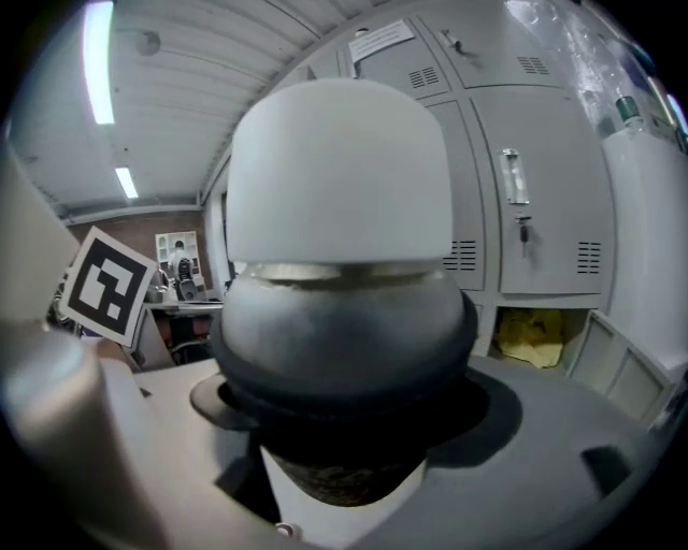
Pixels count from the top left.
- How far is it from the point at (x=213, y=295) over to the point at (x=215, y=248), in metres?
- Close to 1.329 metres.
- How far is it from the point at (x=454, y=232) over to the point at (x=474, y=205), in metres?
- Close to 0.067 metres.
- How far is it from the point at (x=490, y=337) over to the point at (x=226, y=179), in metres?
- Close to 4.050 metres.
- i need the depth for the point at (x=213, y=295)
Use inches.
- About 136.4 inches from the camera.
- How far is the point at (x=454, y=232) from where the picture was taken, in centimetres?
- Roughly 28.8 centimetres from the viewpoint.
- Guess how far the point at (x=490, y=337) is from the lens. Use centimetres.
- About 26.7 centimetres from the camera.
